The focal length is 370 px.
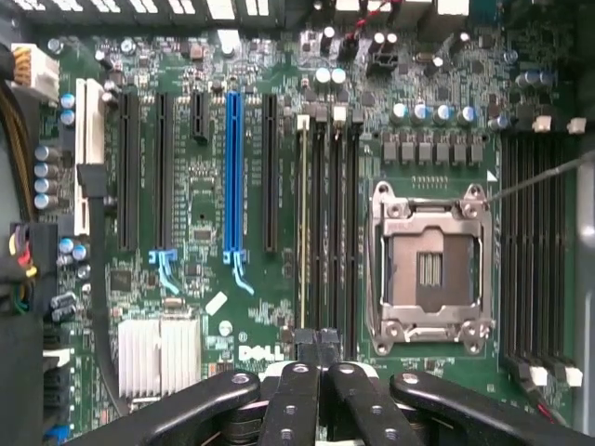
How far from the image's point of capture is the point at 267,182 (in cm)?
21.1

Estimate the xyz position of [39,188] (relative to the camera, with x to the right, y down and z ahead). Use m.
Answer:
(-0.145, -0.022, 0.204)

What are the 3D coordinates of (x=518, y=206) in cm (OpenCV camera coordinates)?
(13.4, -1.3, 21.9)

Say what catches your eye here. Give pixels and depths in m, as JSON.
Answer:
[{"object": "motherboard", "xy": [204, 185], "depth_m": 0.215}]

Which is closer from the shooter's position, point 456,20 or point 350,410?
point 350,410

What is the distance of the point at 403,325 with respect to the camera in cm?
21.4

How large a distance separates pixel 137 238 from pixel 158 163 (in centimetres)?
4.5

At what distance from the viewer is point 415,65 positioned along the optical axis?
0.219 meters

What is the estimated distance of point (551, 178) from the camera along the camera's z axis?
0.726 feet

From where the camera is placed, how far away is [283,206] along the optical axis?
0.216 metres

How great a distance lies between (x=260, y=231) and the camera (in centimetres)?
21.6

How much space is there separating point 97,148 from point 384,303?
187 mm

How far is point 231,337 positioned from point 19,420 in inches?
4.19

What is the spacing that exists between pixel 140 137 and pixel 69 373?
0.145 meters

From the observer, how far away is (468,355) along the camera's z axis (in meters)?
0.220

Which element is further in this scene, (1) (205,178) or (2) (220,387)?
(1) (205,178)

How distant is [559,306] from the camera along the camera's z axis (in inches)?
8.62

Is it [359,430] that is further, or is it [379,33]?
[379,33]
